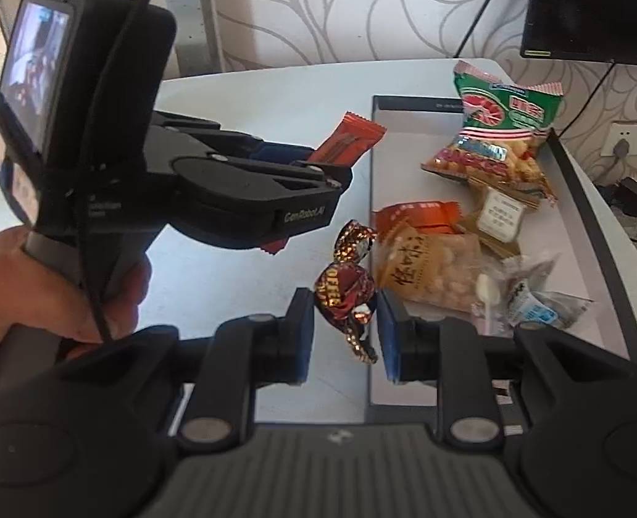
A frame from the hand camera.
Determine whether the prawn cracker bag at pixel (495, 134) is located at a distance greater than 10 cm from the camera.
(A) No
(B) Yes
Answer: (B)
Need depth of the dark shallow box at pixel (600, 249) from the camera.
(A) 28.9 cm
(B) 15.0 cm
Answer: (A)
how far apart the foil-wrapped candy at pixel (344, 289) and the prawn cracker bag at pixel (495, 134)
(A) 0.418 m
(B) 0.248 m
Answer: (B)
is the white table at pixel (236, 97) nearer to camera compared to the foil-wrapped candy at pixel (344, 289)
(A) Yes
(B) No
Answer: (B)
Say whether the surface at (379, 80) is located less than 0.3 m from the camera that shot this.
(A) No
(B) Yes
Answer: (A)
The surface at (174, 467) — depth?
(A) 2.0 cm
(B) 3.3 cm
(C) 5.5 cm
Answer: (C)
